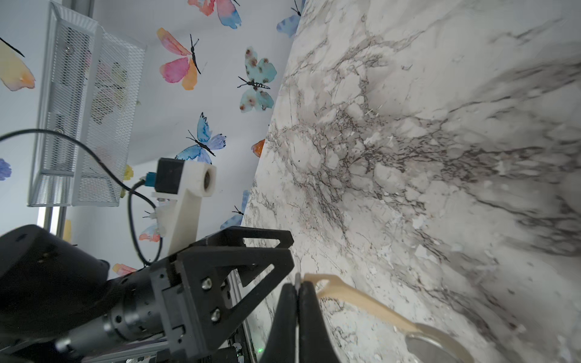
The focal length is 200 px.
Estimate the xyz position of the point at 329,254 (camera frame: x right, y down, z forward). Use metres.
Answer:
(0.049, 0.088, 0.259)

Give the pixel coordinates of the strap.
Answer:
(355, 298)

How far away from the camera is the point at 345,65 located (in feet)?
0.996

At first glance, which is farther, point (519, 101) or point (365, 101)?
point (365, 101)

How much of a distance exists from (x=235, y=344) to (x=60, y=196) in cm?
44.1

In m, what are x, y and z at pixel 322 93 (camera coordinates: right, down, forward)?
(0.052, -0.136, 0.344)

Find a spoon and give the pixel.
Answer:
(435,344)

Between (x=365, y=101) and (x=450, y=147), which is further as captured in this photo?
(x=365, y=101)

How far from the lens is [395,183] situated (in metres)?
0.200

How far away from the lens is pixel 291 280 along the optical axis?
322 millimetres

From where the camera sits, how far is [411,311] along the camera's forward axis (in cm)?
16.7

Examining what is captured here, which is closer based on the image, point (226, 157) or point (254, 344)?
point (254, 344)

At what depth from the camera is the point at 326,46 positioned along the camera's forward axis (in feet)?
1.190

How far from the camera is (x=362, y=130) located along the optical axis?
251mm

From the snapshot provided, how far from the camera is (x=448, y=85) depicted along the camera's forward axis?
17.5cm

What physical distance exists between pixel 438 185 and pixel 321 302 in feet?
0.610

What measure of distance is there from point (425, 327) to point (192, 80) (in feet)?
1.925

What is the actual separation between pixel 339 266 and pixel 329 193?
87 mm

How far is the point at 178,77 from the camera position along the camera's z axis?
483 mm
